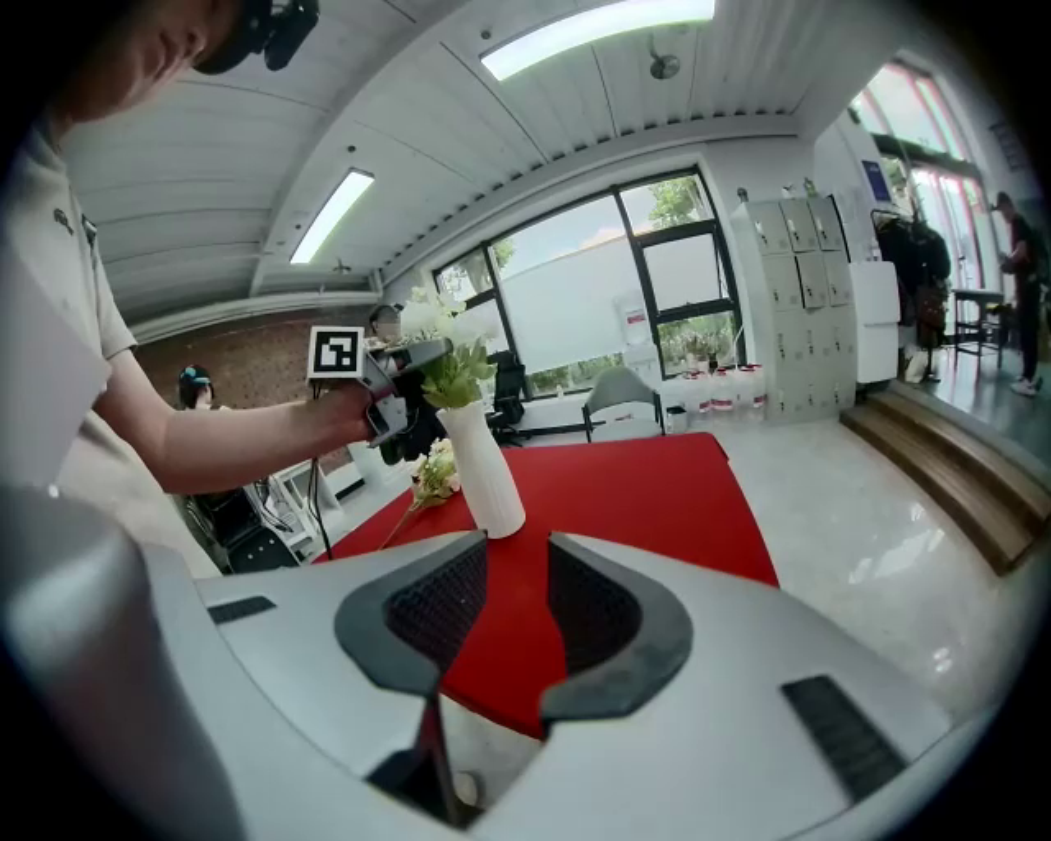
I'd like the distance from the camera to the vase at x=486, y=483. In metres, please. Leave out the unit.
0.386
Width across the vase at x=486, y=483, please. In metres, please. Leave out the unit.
0.077
